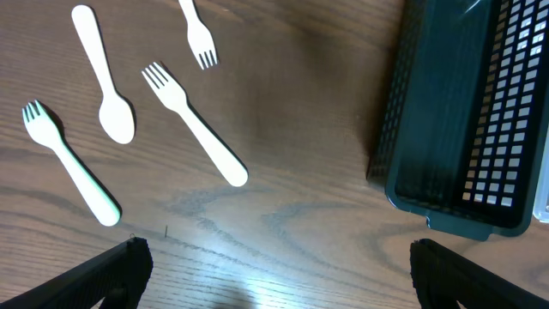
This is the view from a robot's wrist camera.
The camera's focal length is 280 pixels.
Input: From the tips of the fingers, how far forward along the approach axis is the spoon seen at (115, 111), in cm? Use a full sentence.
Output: Counting only the direction the gripper points, the spoon seen at (115, 111) is ahead of the jaw tips by 21.8 cm.
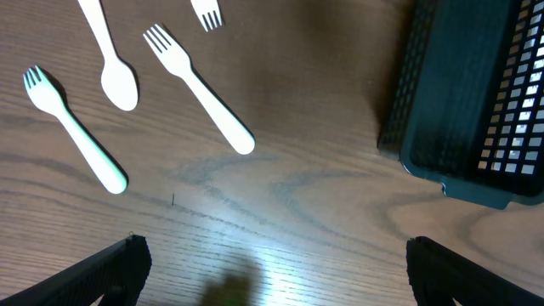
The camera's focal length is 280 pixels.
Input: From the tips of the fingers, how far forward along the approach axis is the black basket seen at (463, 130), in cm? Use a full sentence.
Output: Counting only the direction the gripper points, the black basket seen at (463, 130) is ahead of the jaw tips by 20.9 cm.
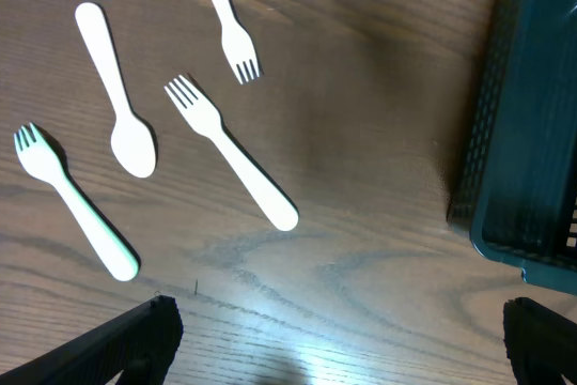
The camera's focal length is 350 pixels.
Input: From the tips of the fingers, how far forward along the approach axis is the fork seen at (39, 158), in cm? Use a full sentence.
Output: Counting only the direction the gripper points, the fork seen at (39, 158) is ahead of the jaw tips by 19.9 cm.
